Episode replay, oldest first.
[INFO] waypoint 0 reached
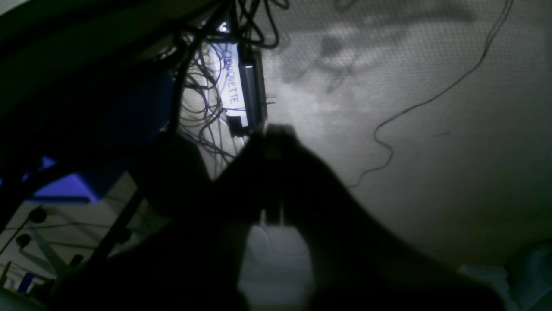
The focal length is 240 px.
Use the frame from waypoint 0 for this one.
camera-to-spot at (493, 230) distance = 99.2 centimeters
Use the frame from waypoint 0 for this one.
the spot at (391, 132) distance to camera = 73.2 centimeters
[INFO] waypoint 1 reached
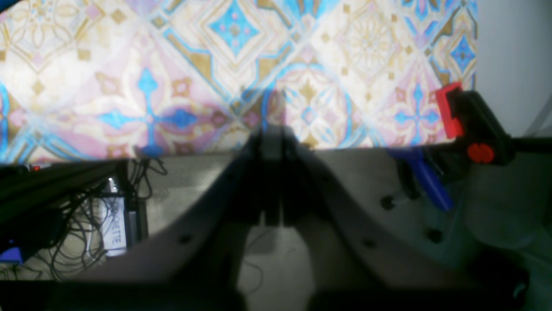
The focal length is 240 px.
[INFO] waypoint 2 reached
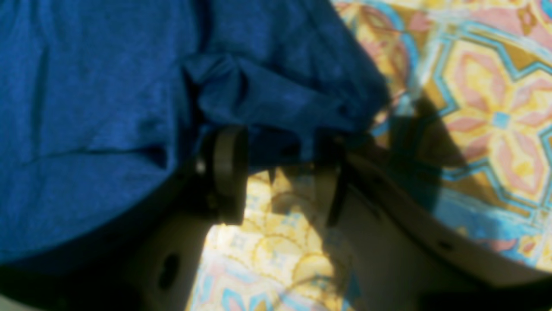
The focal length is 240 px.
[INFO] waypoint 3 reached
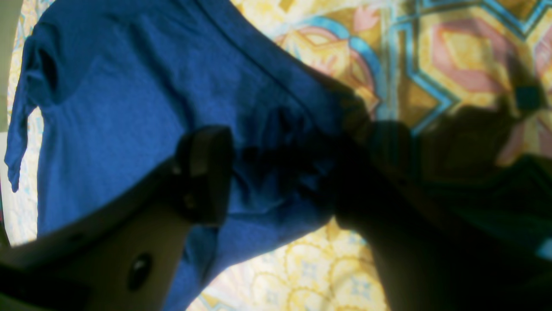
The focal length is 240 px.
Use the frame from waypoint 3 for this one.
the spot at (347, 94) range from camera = 10.5 centimeters
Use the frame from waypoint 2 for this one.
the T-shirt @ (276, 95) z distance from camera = 12.9 centimeters
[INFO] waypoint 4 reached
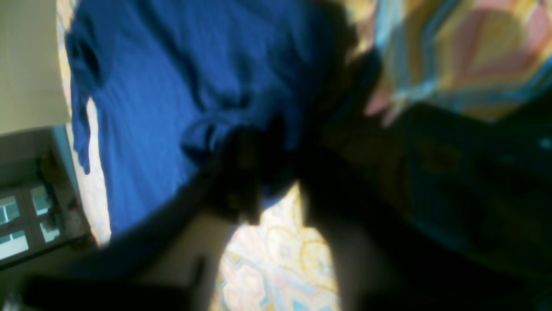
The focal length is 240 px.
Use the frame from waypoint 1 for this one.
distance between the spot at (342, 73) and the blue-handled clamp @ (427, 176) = 19.3 centimeters
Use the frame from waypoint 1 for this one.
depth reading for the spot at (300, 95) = 20.1 centimeters
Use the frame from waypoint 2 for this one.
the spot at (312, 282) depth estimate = 15.4 centimeters
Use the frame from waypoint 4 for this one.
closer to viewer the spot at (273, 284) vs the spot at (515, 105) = the spot at (515, 105)
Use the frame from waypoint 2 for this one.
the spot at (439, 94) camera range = 12.7 centimeters
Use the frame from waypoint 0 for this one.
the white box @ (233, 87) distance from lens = 67.7 centimeters
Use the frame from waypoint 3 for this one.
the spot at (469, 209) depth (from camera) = 8.7 centimeters
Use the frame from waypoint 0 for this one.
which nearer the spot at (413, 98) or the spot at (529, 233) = the spot at (413, 98)
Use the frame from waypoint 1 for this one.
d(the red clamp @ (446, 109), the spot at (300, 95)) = 16.3 centimeters
